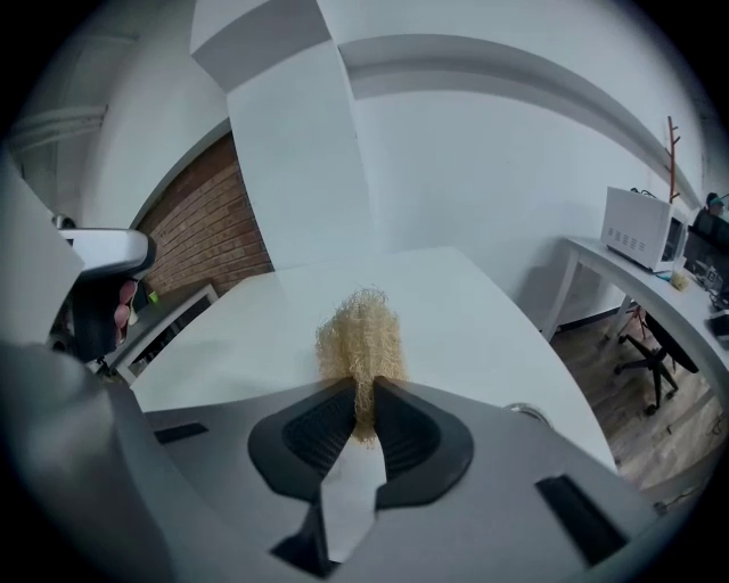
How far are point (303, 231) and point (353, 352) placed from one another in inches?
20.04

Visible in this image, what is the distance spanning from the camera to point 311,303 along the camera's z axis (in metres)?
0.343

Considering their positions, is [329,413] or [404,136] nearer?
[329,413]

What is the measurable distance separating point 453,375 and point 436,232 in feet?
1.954

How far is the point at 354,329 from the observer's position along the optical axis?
0.361 feet

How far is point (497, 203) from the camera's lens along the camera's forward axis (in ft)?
1.714

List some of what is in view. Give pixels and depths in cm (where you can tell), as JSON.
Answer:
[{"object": "scrubber", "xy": [362, 336], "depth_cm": 10.9}, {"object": "grommet", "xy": [525, 410]}, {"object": "microwave", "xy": [643, 229]}]

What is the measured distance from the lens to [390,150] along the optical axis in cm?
49.0

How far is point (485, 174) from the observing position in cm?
47.9

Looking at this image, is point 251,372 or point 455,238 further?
point 455,238

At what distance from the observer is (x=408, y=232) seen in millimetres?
634

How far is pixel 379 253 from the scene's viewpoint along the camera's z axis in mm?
534

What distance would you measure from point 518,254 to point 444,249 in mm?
481

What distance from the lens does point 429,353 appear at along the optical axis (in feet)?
0.608

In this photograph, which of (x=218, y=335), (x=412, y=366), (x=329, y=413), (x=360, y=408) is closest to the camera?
(x=329, y=413)

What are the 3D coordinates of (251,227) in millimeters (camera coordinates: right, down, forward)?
(-531, -316, 697)

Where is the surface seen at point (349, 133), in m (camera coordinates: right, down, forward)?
(-0.040, -0.428, 0.361)

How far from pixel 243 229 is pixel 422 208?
2.645 feet
